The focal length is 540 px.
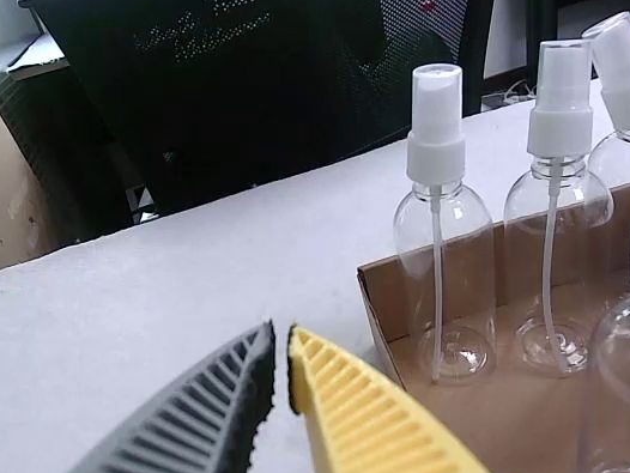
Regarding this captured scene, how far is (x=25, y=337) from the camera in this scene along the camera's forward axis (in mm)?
380

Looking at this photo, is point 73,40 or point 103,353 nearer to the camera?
point 103,353

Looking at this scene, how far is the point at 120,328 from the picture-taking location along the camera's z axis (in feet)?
1.21

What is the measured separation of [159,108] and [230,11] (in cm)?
12.5

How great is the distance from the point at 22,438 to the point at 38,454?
0.02m

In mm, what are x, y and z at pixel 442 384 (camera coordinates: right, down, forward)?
(66, 77, 288)

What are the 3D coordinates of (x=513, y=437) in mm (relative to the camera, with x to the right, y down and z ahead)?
(92, 93, 260)

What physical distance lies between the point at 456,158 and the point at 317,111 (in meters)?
0.46

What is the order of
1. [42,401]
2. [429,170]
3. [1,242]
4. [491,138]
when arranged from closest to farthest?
[429,170] < [42,401] < [491,138] < [1,242]

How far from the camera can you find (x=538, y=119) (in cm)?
22.8

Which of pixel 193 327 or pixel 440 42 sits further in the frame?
pixel 440 42

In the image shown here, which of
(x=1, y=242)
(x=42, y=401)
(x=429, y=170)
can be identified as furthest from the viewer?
(x=1, y=242)

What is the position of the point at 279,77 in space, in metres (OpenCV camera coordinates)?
(-0.039, -0.176, 0.595)

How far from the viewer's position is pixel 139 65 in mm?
536

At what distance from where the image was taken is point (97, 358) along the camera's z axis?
35.3 centimetres

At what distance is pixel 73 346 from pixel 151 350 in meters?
0.06

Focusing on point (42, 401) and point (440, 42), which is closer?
point (42, 401)

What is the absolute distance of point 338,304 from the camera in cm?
35.5

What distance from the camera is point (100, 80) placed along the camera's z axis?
53.0cm

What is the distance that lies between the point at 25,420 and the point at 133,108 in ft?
1.10

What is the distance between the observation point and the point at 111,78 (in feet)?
1.75

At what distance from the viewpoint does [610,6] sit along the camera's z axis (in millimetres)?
1764
